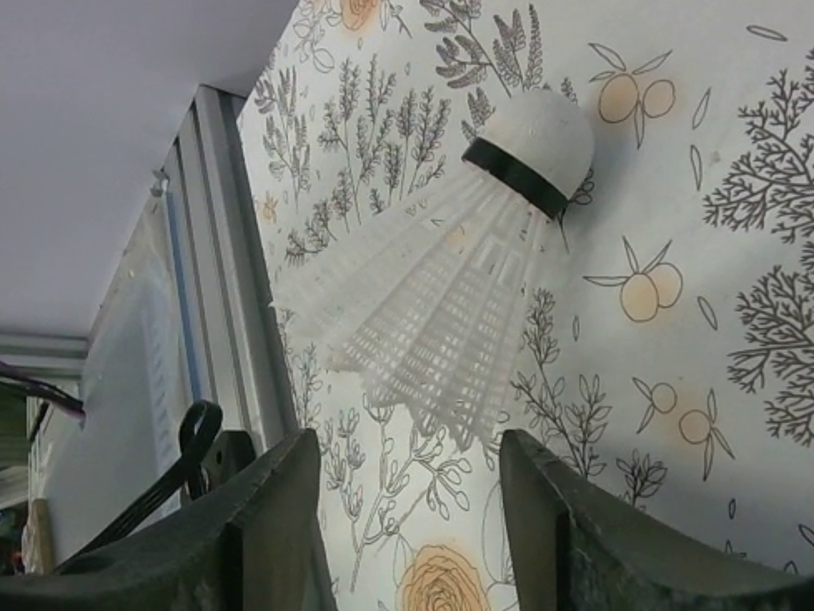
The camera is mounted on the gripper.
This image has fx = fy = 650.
Camera-to-white shuttlecock at (478, 238) range? Tell me briefly.
About 147 millimeters.

For alignment with the white shuttlecock at (478, 238), would you move the gripper left or right? Tell me briefly.
Right, that's it.

